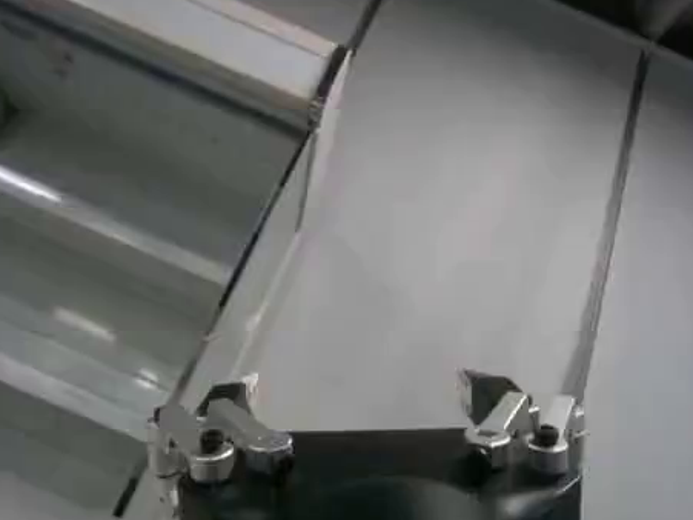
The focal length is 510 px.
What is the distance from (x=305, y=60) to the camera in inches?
43.15

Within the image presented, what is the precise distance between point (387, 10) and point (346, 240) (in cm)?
108.6

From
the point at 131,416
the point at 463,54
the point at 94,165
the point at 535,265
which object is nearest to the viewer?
the point at 131,416

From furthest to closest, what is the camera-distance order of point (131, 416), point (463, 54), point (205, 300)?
point (463, 54) > point (205, 300) > point (131, 416)

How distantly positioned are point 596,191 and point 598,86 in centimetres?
51.4

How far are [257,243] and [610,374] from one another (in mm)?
1403

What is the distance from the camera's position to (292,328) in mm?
1610

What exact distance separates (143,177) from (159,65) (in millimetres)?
503

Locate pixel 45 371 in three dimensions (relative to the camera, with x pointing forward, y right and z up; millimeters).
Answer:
(1301, -779, -288)

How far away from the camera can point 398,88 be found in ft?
6.716

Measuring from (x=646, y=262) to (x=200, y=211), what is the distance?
64.34 inches

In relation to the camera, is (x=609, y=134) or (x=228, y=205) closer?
(x=228, y=205)

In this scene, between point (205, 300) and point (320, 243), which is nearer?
point (205, 300)

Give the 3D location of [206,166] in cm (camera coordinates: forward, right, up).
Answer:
(145.6, -39.7, 26.2)

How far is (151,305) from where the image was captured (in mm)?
1412

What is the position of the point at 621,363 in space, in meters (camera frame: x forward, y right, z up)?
(1.774, 0.976, -0.368)

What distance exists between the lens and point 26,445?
1.214 m

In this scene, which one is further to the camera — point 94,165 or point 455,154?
point 455,154

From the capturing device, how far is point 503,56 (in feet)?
7.157

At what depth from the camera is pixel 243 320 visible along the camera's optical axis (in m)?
1.309

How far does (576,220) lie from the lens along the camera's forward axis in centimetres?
194.3

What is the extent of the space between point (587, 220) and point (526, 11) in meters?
1.022

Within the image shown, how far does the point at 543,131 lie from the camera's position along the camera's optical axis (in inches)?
81.46
